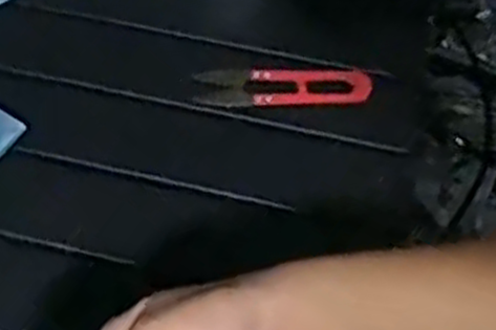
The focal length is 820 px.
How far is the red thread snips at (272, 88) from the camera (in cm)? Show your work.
Endpoints: (195, 81), (372, 79)
Actual size ≈ 11.9 cm
Size in the image = sqrt((372 - 195)^2 + (81 - 79)^2) = 177 px
Distance = focal length * actual size / size in the image = 820 * 11.9 / 177 = 55.1 cm
